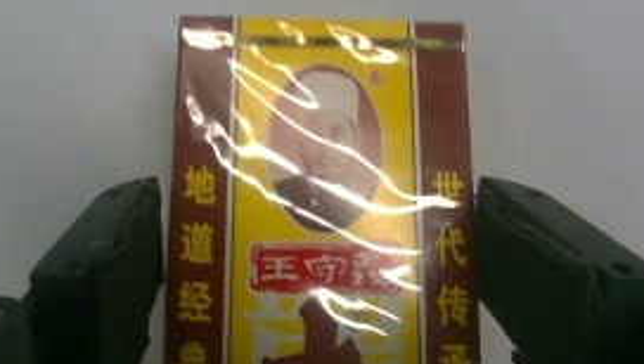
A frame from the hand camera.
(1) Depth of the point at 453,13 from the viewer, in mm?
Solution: 138 millimeters
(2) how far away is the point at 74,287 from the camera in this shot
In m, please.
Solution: 0.061 meters
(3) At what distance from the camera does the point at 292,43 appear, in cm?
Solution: 9.1 centimeters
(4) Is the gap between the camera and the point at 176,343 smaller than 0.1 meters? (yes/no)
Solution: Yes
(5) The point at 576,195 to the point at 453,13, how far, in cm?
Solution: 5.5 centimeters
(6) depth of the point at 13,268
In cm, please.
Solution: 11.3 centimeters
